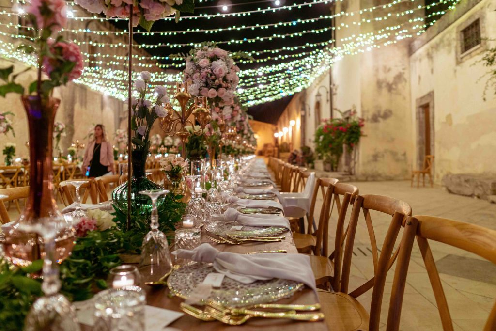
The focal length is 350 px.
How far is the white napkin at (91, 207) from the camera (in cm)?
186.4
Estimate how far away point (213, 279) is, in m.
0.846
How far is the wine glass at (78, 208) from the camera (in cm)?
152.7
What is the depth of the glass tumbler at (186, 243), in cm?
108.3
